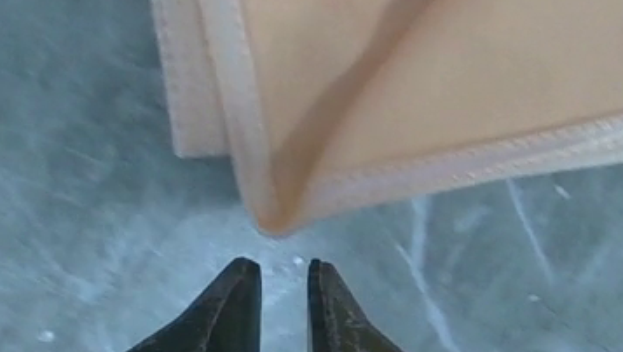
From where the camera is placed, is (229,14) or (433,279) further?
(433,279)

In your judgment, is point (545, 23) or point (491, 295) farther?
point (491, 295)

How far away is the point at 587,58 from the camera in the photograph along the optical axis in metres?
0.158

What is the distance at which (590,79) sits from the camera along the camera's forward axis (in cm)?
15.8

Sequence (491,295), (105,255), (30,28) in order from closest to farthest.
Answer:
1. (30,28)
2. (105,255)
3. (491,295)

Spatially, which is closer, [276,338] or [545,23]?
[545,23]

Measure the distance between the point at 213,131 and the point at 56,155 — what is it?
0.107 ft

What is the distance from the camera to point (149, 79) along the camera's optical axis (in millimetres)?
153

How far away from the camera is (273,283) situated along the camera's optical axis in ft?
0.578

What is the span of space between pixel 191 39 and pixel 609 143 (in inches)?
3.57

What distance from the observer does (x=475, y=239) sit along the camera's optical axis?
18.1cm

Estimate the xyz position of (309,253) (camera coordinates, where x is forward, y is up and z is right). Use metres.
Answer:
(0.175, -0.018, 0.000)

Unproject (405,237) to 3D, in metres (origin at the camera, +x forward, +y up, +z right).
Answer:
(0.178, -0.015, 0.022)

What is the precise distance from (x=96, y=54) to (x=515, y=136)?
87 millimetres

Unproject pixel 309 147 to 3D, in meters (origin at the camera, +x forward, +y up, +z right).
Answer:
(0.159, 0.006, 0.000)

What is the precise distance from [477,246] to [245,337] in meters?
0.079

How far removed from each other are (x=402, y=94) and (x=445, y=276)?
54mm

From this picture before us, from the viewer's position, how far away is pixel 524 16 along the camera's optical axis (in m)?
0.154

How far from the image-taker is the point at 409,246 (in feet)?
0.587

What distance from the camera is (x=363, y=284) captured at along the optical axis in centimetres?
18.1

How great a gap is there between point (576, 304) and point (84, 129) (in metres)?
0.129

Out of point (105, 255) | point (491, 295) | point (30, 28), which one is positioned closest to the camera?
point (30, 28)

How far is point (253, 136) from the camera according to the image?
159 millimetres
